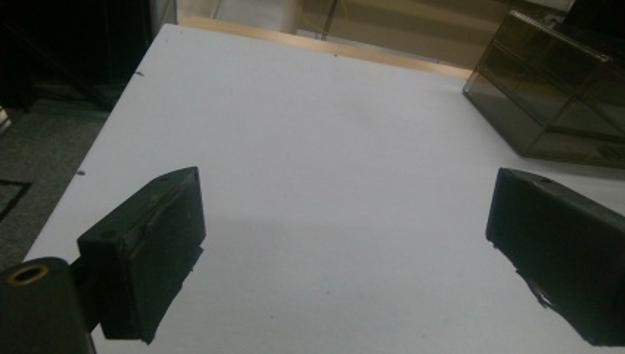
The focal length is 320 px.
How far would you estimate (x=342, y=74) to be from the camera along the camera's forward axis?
0.371 meters

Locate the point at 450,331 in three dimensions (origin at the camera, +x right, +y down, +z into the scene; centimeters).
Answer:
(7.3, 8.1, 16.8)

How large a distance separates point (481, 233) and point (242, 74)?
0.831 ft

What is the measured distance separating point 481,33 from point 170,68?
165.5cm

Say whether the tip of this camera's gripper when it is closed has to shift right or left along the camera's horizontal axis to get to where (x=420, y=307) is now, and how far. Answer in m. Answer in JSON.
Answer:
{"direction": "right", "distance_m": 0.049}

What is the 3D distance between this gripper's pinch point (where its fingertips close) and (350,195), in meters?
0.117

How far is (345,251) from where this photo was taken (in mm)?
190

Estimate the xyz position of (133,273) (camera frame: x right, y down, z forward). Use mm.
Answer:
(-34, 18, 60)

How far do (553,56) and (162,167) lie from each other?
357 millimetres

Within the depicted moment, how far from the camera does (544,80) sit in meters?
0.309

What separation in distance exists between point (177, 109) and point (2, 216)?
0.976 m

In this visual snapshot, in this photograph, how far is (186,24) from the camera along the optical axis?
42.4 cm

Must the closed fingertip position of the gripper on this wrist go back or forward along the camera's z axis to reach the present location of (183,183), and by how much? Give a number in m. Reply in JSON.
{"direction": "back", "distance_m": 0.031}

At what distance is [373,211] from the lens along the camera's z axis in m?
0.221

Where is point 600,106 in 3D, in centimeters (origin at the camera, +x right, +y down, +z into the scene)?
(26.1, -6.4, 28.8)

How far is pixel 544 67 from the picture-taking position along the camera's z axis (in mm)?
310

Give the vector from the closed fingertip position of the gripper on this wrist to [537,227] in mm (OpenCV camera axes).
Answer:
(49, 11, -28)

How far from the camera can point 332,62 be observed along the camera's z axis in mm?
388

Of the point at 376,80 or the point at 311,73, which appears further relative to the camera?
the point at 376,80

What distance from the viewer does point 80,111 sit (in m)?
1.253

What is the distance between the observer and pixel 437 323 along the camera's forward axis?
16.9 centimetres

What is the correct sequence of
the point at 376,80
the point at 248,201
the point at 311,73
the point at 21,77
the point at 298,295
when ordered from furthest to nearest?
the point at 21,77
the point at 376,80
the point at 311,73
the point at 248,201
the point at 298,295

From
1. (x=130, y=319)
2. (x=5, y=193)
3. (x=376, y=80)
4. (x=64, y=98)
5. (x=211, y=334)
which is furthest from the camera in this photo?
(x=64, y=98)

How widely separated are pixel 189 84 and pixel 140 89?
0.039m

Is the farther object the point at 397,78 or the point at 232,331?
the point at 397,78

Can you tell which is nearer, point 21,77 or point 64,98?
point 21,77

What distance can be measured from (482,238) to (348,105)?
0.562 ft
